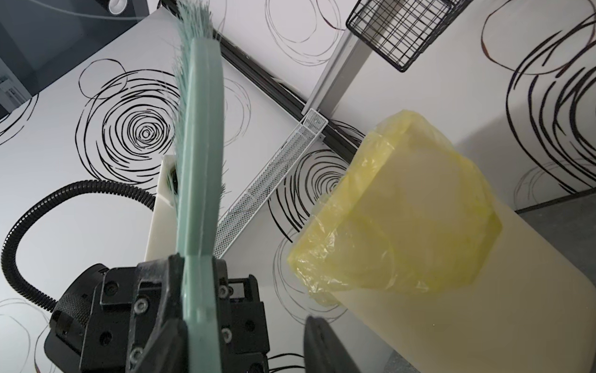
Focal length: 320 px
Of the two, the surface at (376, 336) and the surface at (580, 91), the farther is the surface at (376, 336).
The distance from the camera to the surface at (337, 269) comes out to 36.9cm.
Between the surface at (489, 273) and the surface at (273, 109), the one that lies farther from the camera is the surface at (273, 109).
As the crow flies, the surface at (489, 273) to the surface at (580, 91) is 31.4cm.
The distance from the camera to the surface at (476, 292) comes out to 35.6cm.
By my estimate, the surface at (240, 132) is 78.8cm from the camera.
